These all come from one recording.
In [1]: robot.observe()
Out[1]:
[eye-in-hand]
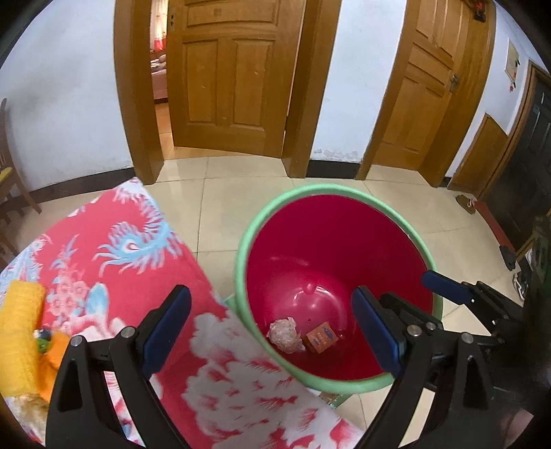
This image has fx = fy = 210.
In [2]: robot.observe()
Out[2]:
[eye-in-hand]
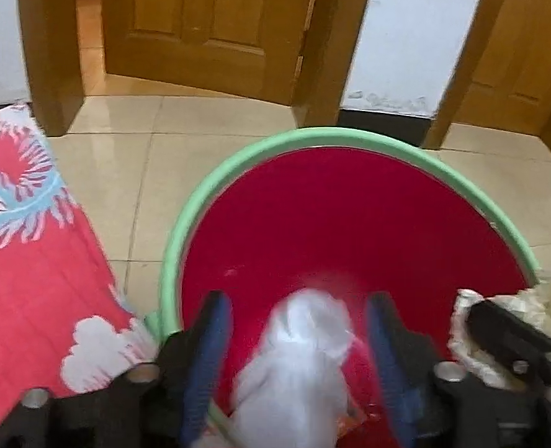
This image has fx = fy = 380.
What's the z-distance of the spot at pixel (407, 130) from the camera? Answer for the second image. 124.3 centimetres.
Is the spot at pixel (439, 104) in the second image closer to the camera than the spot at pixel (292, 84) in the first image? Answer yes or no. No.
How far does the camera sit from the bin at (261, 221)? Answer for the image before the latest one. 23.4 centimetres.
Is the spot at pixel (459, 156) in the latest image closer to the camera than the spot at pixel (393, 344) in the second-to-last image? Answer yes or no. No.
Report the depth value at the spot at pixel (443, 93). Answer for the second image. 115.3 centimetres.
